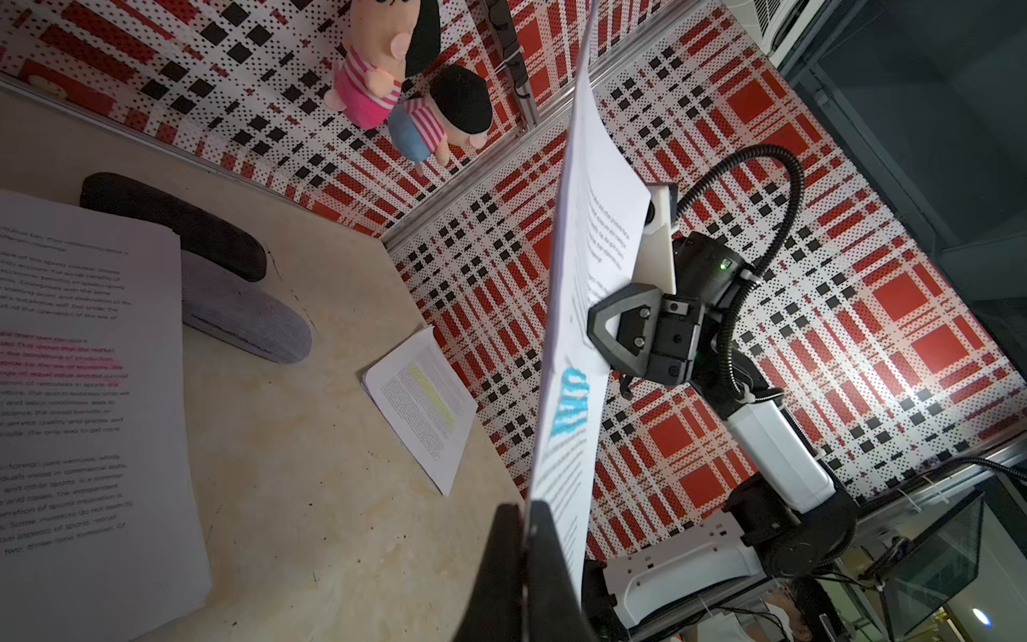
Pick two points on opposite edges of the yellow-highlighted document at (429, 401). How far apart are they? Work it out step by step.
Actual size ≈ 21.5 cm
Opposite edges: (393, 350), (463, 449)
Size in pixels = √((463 − 393)² + (449 − 350)²) = 121 px
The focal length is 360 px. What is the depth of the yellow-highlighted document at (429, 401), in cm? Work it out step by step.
Depth = focal length × actual size / size in pixels = 360 × 21.5 / 121 = 64.0 cm
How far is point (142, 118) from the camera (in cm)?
44.7
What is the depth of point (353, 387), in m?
0.505
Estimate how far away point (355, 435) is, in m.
0.460
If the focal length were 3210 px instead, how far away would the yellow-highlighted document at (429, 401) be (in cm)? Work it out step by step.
Depth = focal length × actual size / size in pixels = 3210 × 21.5 / 121 = 570.4 cm
